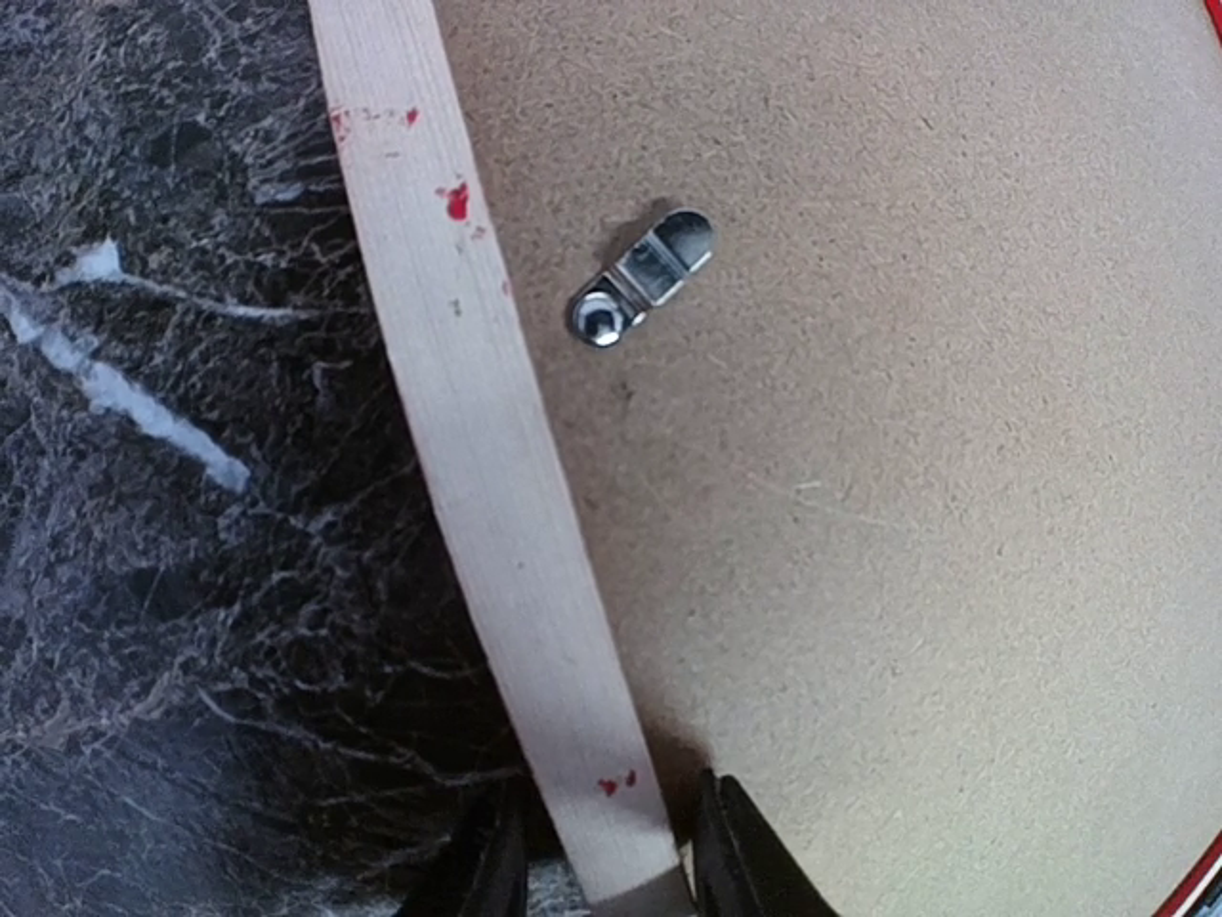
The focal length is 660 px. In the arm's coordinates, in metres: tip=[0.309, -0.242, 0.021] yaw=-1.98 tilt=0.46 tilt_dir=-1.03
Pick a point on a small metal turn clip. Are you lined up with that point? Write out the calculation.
Small metal turn clip: pixel (640, 279)
Going straight down, the gripper lands at: (610, 808)
Gap right in the image ≈ 0.006 m
Gap up in the image ≈ 0.079 m
Image right, in the arm's axes = (cos(yaw), sin(yaw)) = (cos(-1.98), sin(-1.98)) = (-0.398, -0.917)
Image up, in the arm's axes = (-sin(yaw), cos(yaw)) = (0.917, -0.398)
Move = gap right × image right + gap up × image up = 0.006 × (-0.398, -0.917) + 0.079 × (0.917, -0.398) = (0.070, -0.037) m
Goal = tip + move = (0.309, -0.242) + (0.070, -0.037) = (0.379, -0.279) m
Length of the move = √(0.070² + (-0.037)²) = 0.079 m
Lined up (within 0.02 m)? 0.079 ≥ 0.02, so no
